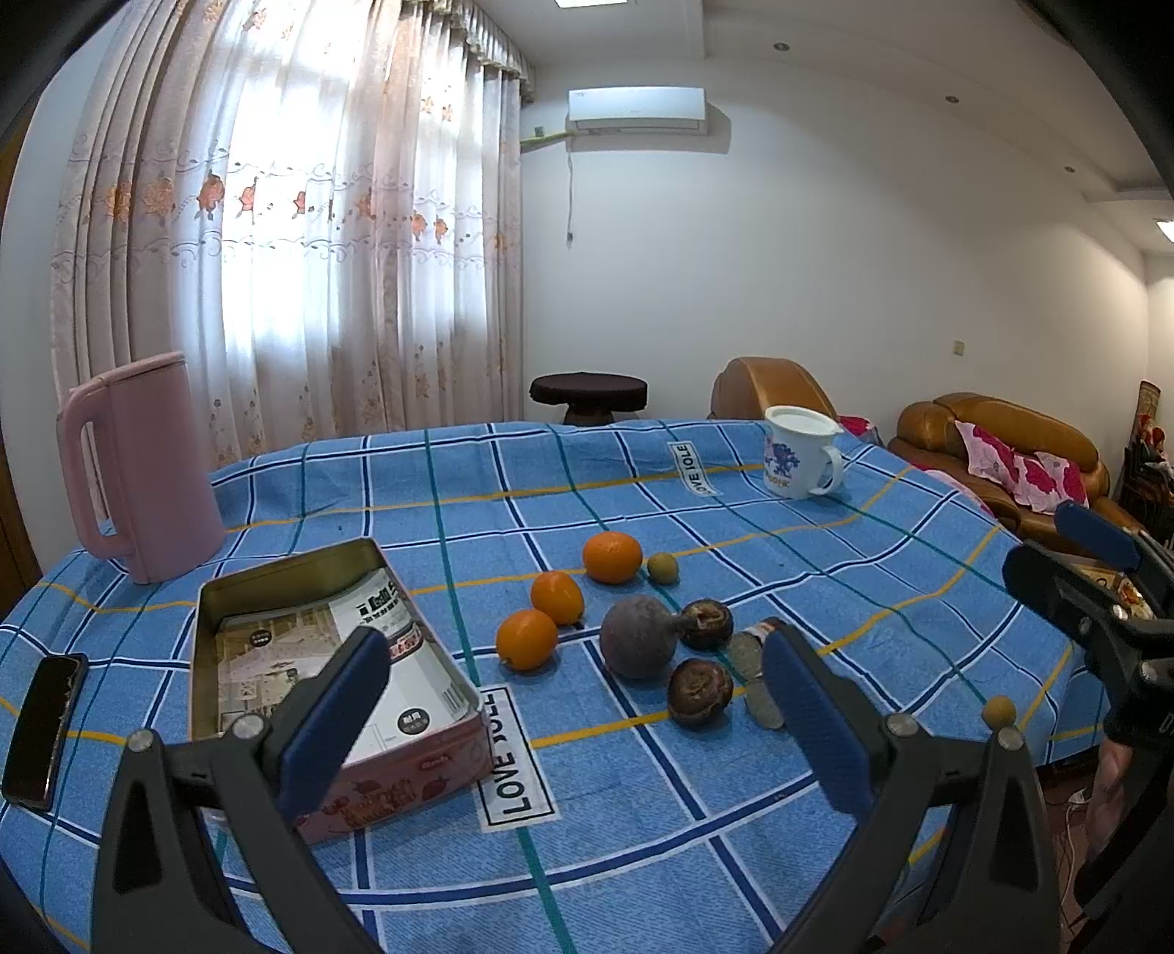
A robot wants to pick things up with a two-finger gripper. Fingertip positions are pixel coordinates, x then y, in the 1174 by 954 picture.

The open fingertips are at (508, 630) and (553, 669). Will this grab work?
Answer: Yes

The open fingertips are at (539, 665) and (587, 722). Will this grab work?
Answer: No

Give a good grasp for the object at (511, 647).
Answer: [[492, 625], [558, 682]]

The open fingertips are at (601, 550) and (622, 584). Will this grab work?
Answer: Yes

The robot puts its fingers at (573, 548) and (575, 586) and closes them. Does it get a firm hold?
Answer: No

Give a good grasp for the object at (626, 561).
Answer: [[575, 553], [648, 580]]

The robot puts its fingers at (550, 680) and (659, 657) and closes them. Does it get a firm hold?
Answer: No

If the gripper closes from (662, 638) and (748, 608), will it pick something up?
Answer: No

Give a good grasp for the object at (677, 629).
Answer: [[588, 669], [694, 635]]

